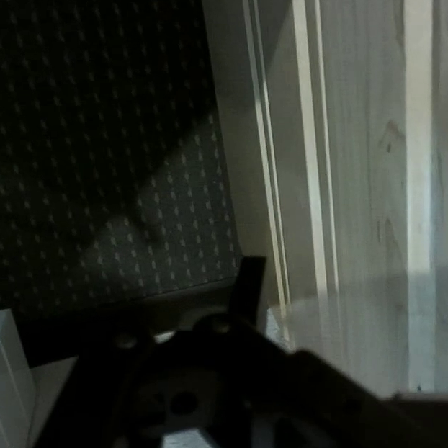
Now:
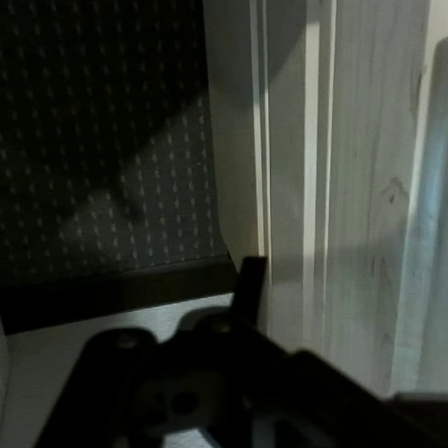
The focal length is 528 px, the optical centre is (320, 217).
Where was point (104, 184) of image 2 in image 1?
[122, 209]
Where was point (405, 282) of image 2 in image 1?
[411, 237]
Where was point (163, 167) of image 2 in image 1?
[178, 188]
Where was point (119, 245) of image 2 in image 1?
[141, 271]
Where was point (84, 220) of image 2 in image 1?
[104, 246]
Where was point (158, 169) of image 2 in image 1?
[173, 190]
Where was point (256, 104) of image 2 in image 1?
[257, 98]
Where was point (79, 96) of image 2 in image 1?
[91, 123]
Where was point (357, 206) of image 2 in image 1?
[357, 169]
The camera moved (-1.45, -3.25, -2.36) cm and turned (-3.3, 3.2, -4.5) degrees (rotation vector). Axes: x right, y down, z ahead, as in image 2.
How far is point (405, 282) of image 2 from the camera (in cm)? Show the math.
Same point in image 1: (411, 237)
Lens distortion: small
With the camera's turn undone = (411, 237) rotated by (3.3, -3.2, 4.5) degrees = (380, 212)
Disparity in y = 212 - 282 = -70 px
Pixels from centre = 212 - 217 = -5 px
Depth = (focal length * move down - pixels from centre * move ahead) / disparity = (528 * (-3.25) - (-5) * (-2.36)) / (-70) = (-1716 - 11.8) / (-70) = -1727.8 / (-70) = 24.7 cm
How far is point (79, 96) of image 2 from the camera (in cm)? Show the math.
Same point in image 1: (91, 123)
Lens distortion: small
With the camera's turn undone = (91, 123) rotated by (3.3, -3.2, 4.5) degrees = (61, 69)
Disparity in y = 69 - 96 = -27 px
Pixels from centre = 69 - 217 = -148 px
Depth = (focal length * move down - pixels from centre * move ahead) / disparity = (528 * (-3.25) - (-148) * (-2.36)) / (-27) = (-1716 - 349.28) / (-27) = -2065.28 / (-27) = 76.5 cm
